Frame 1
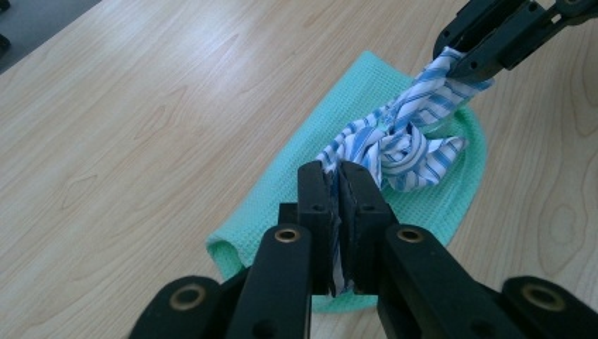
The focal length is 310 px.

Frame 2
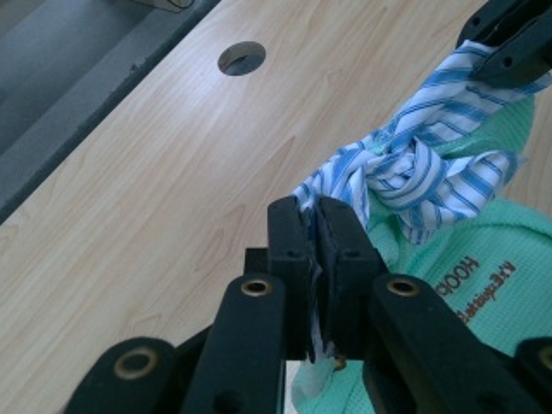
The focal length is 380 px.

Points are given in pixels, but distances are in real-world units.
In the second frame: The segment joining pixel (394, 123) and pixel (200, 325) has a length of 19.0 cm.
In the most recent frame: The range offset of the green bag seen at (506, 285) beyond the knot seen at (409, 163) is 10.7 cm.
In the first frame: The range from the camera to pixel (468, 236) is 17.2 cm.
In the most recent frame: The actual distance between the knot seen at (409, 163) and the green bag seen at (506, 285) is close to 15.2 cm.
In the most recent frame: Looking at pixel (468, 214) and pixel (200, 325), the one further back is pixel (200, 325).
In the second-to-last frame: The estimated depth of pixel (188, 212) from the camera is 20.2 cm.
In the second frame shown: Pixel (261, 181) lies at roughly 29.4 cm from the camera.
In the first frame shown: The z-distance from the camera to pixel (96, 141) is 24.1 cm.
